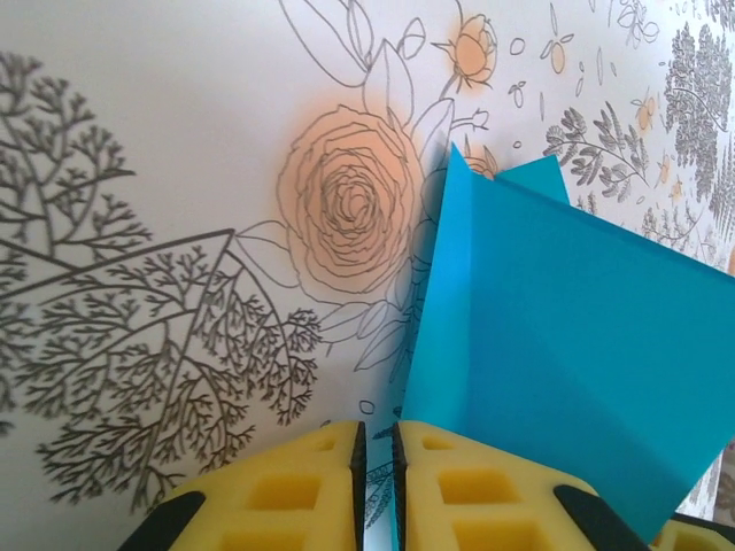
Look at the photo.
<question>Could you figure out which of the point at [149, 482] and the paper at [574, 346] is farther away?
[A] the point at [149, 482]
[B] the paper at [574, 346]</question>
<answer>[B] the paper at [574, 346]</answer>
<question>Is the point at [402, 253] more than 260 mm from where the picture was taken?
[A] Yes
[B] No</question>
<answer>[B] No</answer>
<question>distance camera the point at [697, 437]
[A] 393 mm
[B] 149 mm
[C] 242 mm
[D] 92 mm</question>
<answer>[D] 92 mm</answer>
